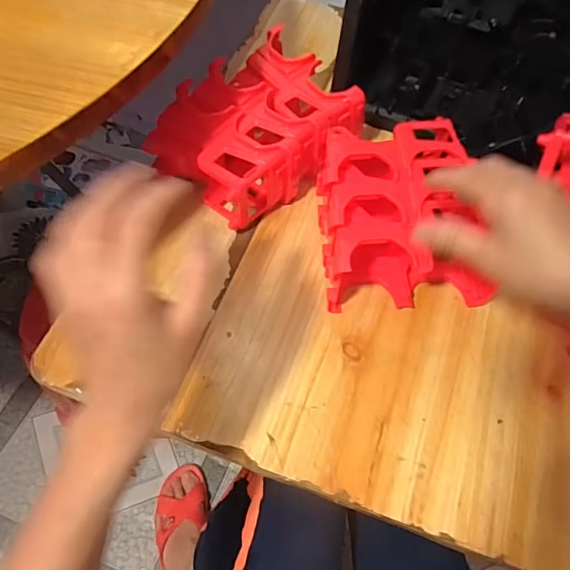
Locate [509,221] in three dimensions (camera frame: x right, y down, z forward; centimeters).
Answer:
(13.7, -3.9, 27.6)

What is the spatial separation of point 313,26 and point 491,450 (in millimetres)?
608

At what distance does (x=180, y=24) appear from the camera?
35.7cm

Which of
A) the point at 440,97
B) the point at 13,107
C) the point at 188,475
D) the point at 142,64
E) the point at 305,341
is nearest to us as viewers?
the point at 13,107

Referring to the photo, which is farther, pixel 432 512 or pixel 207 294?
pixel 207 294

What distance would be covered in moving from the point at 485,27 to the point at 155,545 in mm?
926

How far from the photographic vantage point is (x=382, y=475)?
14.61 inches

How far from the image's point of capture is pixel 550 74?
0.530m

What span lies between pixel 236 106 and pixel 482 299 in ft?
1.021

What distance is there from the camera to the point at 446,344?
0.429 metres

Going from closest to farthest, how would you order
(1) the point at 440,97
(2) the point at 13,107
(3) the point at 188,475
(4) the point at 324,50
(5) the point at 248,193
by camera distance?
(2) the point at 13,107 < (5) the point at 248,193 < (1) the point at 440,97 < (4) the point at 324,50 < (3) the point at 188,475

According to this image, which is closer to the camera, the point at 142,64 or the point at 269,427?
the point at 142,64

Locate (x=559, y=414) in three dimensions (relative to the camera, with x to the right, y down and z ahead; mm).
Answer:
(246, 115, 405)

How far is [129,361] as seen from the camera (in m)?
0.238

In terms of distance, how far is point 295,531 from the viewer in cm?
43.2

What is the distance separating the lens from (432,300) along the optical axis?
45.2 centimetres

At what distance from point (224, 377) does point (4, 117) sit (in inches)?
10.07

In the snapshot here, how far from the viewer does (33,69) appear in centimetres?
31.8

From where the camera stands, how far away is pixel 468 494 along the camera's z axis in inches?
14.46

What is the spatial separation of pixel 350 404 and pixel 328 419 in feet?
0.080

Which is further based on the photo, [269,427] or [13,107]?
[269,427]

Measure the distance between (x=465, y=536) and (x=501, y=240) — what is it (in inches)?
9.22

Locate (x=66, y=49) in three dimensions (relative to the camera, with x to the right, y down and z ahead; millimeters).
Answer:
(-158, -171, 329)
